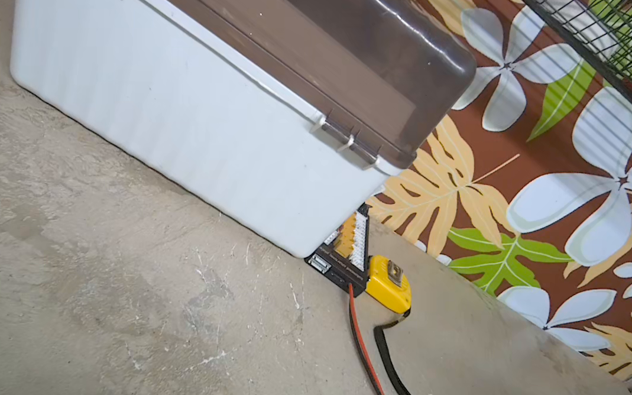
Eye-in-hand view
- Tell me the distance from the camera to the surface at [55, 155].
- Around 0.295 m.
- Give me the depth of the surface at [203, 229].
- I'd say 0.345 m.
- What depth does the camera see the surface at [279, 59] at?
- The camera is 0.292 m from the surface at [279, 59].
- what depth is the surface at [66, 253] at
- 0.247 m, roughly.
